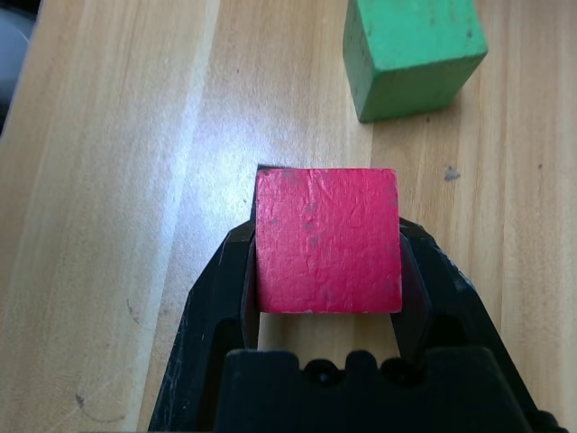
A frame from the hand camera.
Assuming x increases rightward, does the green block near [411, 51] have a larger x-coordinate than the image's centre pixel?
=> Yes
If the green block near [411, 51] were knocked straight sideways toward the closer of the photo's left and right edges, which edge would it head for, left or right?
=> Right
